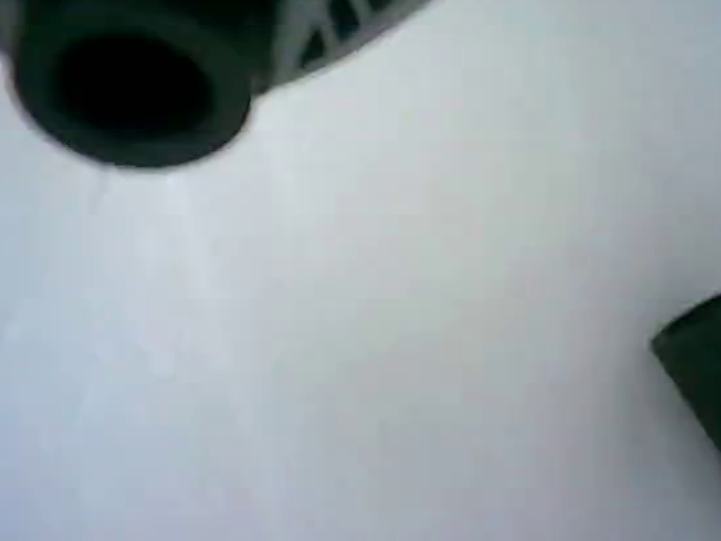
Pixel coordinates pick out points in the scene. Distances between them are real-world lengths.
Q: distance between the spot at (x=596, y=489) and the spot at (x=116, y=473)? 19.1 cm
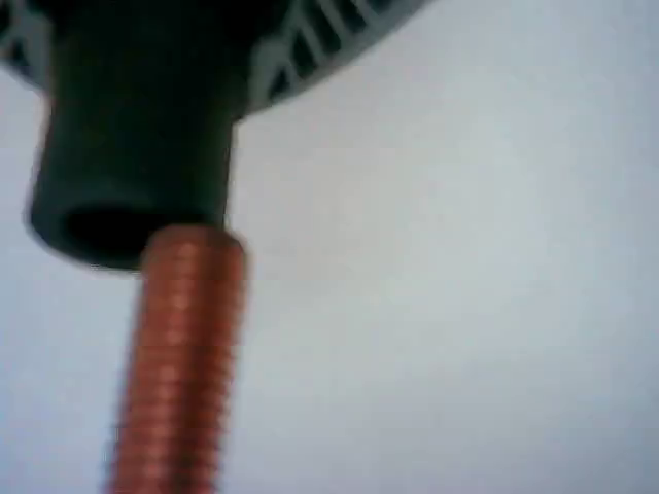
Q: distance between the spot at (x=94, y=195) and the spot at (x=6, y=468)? 14.7 cm
